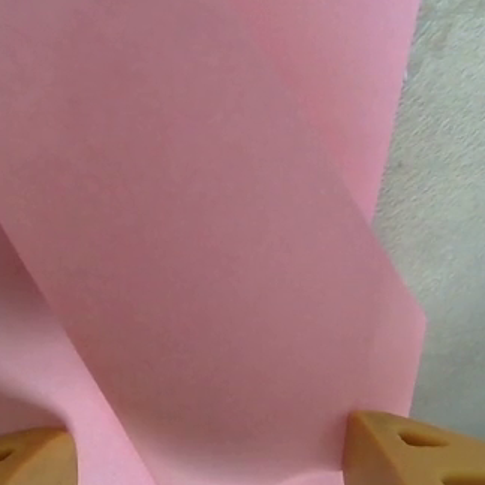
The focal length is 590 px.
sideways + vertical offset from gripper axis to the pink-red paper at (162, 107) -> left by 0.004 m, then up by 0.054 m
